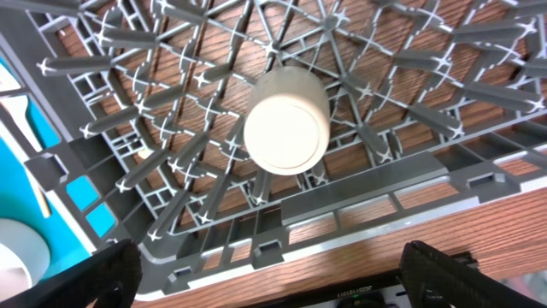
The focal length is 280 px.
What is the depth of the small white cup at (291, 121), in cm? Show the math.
True span ≈ 5.2 cm
Edge pixels: (246, 121), (328, 121)
Span in the image = 328 − 246 = 82 px
Distance = focal length × true span / span in the image = 280 × 5.2 / 82 = 17.8 cm
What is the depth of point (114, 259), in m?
0.08
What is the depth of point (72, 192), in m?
0.34
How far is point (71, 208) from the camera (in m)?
0.24
